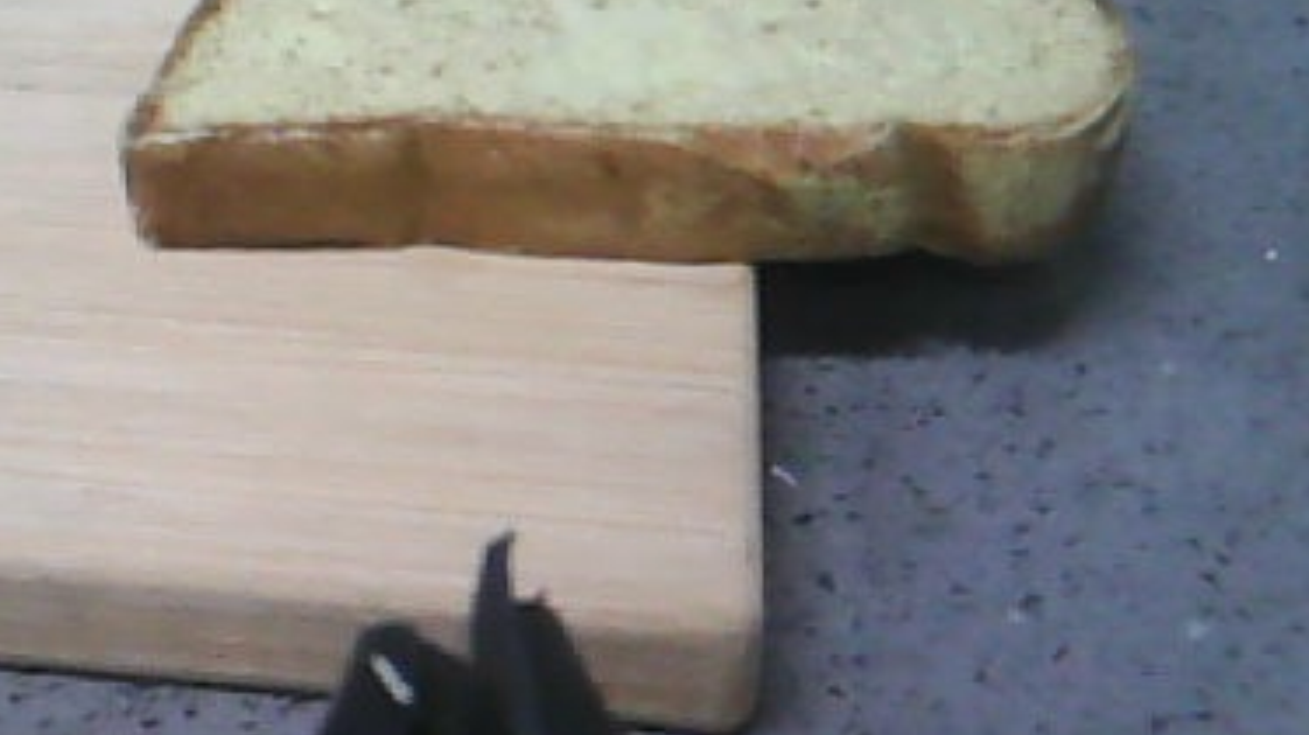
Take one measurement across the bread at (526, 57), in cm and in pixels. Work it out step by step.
Actual size: about 14.2 cm
Endpoints: (169, 57), (1128, 57)
Size in the image = 1128 - 169 = 959 px
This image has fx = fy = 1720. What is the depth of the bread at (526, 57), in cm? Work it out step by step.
Distance = focal length * actual size / size in the image = 1720 * 14.2 / 959 = 25.5 cm
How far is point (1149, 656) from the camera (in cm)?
19.9
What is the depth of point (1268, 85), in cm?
31.8
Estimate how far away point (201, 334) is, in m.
0.23
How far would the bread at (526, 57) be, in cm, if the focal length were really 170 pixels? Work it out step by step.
Distance = focal length * actual size / size in the image = 170 * 14.2 / 959 = 2.5 cm
